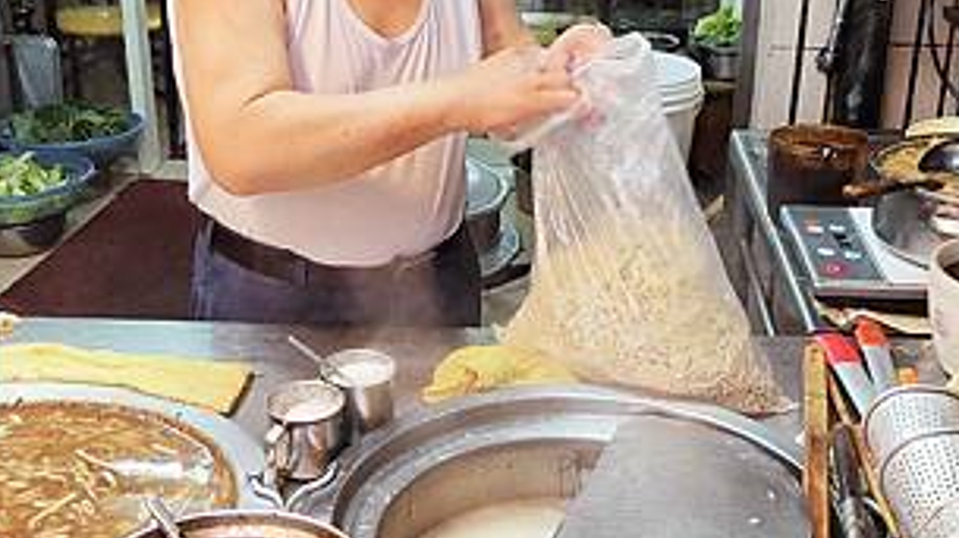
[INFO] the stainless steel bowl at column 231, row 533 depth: 1.37 metres.
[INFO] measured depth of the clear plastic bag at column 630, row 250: 1.64 metres.
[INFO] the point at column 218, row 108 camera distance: 1.63 metres.
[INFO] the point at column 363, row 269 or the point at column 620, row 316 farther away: The point at column 363, row 269.
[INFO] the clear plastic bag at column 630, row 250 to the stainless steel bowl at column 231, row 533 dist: 0.53 metres.
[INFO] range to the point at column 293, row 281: 1.92 metres.
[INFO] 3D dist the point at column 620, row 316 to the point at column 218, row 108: 0.47 metres.
